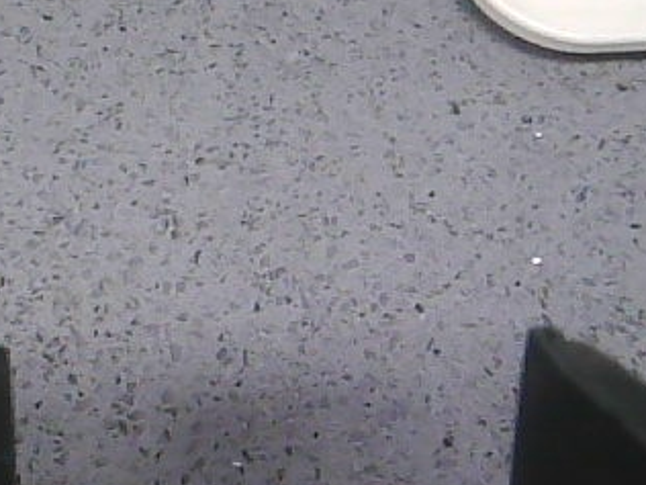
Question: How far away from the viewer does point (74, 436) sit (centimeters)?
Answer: I'd estimate 22.7 centimetres.

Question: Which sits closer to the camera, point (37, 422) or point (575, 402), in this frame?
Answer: I'd say point (575, 402).

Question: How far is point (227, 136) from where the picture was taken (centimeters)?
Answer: It's roughly 26.1 centimetres from the lens.

